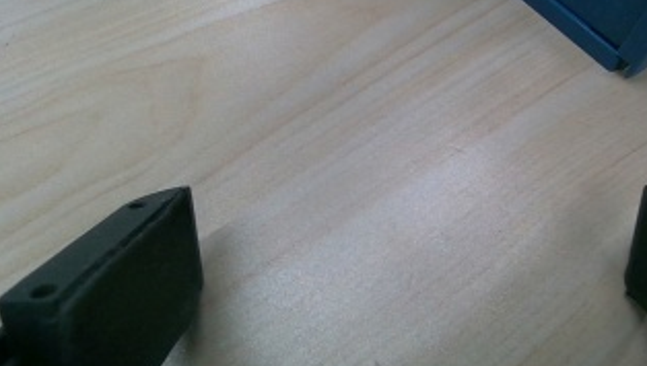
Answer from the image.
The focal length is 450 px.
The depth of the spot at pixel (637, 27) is 10.5 cm.
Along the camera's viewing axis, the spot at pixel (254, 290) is 10.2 cm out.
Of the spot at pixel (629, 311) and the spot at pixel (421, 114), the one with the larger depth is the spot at pixel (421, 114).
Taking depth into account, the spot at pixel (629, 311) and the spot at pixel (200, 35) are 13.4 cm apart.
